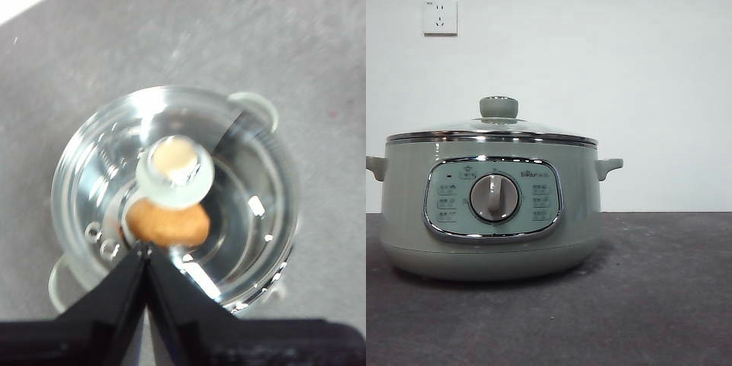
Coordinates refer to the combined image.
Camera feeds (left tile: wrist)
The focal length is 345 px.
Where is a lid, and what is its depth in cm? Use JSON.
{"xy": [245, 206], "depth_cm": 42.4}
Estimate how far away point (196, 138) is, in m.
0.409
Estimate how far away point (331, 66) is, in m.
0.564
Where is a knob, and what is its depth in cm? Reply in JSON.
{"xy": [174, 171], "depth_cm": 29.3}
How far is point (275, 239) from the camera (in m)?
0.329
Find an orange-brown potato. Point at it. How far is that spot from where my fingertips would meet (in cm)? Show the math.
Where the fingertips would meet: at (145, 253), depth ≈ 13.3 cm
Orange-brown potato: at (168, 223), depth ≈ 34.7 cm
Ahead = object depth − fingertip depth = 34.7 − 13.3 = 21.4 cm
Right of the fingertips ≈ 2.3 cm
Down from the fingertips ≈ 1.4 cm
Total distance = √(ahead² + right² + down²) = √(21.4² + 2.3² + 1.4²) = 21.6 cm
